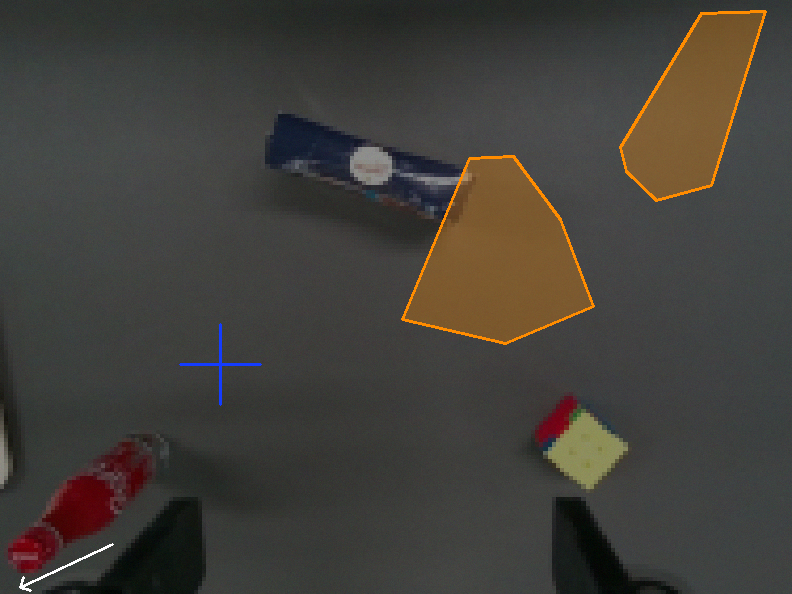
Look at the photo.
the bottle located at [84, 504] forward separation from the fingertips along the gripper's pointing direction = 307 mm
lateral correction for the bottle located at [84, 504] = left 256 mm
